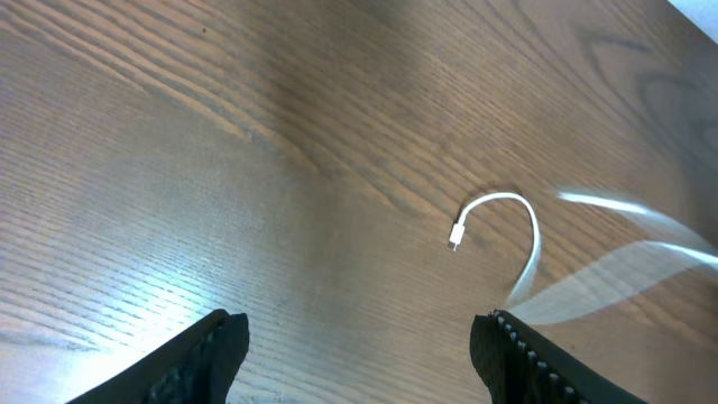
### Would you say the spot at pixel (x=686, y=110) or the spot at pixel (x=353, y=382) is farther from the camera? Reply in plain English.
It's the spot at pixel (x=686, y=110).

### Compared with the spot at pixel (x=607, y=314), is the spot at pixel (x=245, y=166) farther from the camera? (yes/no)
no

### Need depth of the spot at pixel (x=67, y=236) from the camera. Reply in plain English.
Around 25.0 centimeters.

